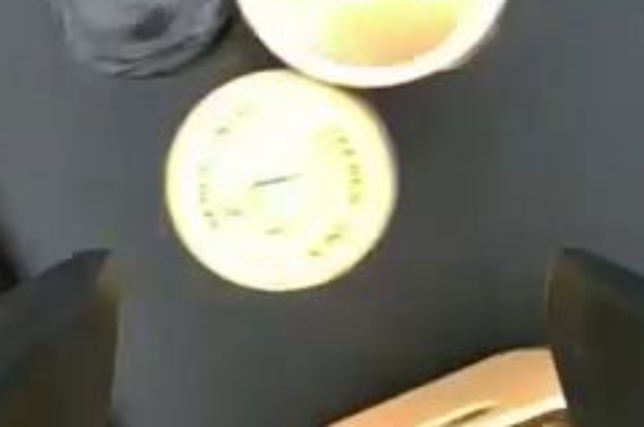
(1) will need to grip the yellow-lidded jar at (281, 166), how wide is it
Solution: The real width of the yellow-lidded jar at (281, 166) is roughly 5.1 centimeters.
